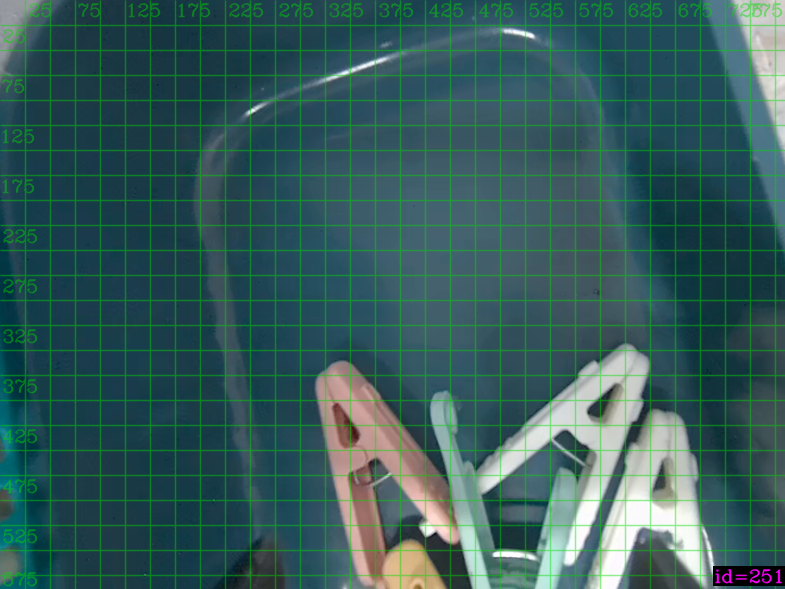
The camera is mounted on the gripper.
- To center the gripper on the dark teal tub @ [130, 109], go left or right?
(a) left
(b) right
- a
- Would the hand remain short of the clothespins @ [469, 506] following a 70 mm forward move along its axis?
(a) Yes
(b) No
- b
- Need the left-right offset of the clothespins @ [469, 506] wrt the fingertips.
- left: 1 mm
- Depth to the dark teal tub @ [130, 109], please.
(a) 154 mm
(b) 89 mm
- a
